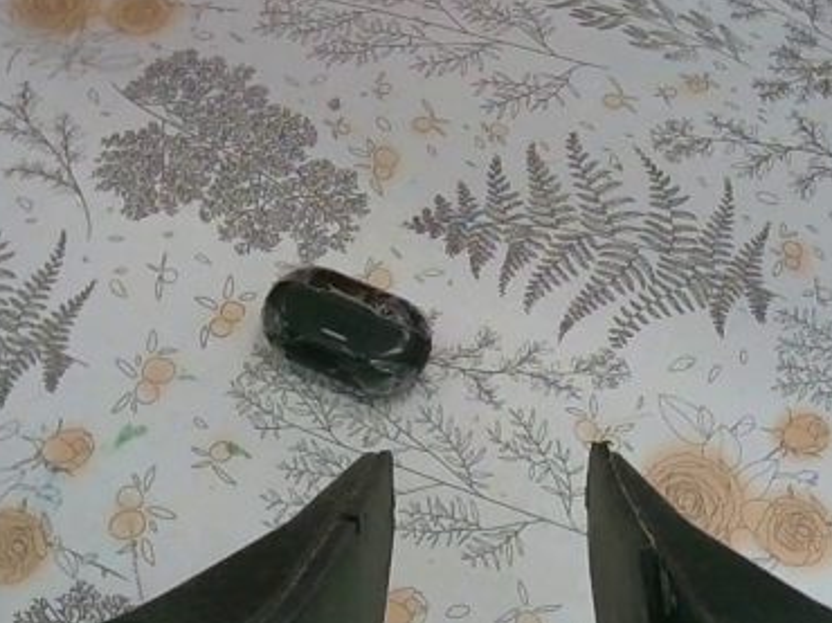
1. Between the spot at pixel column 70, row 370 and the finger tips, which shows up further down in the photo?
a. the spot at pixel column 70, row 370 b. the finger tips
b
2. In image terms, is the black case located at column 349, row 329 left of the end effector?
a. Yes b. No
a
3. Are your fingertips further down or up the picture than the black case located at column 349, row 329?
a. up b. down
b
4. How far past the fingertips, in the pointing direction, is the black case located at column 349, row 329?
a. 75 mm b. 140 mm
b
